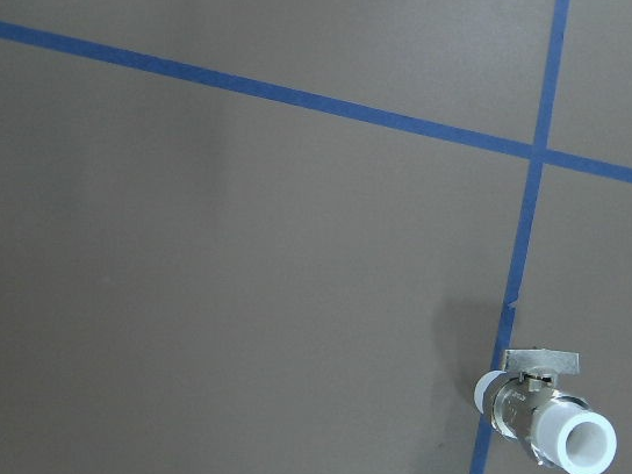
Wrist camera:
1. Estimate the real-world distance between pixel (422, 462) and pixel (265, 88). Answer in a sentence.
From pixel (422, 462) to pixel (265, 88) it is 26.7 centimetres.
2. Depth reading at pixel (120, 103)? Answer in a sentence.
The depth of pixel (120, 103) is 33.5 centimetres.
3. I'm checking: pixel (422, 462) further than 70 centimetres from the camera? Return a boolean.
False
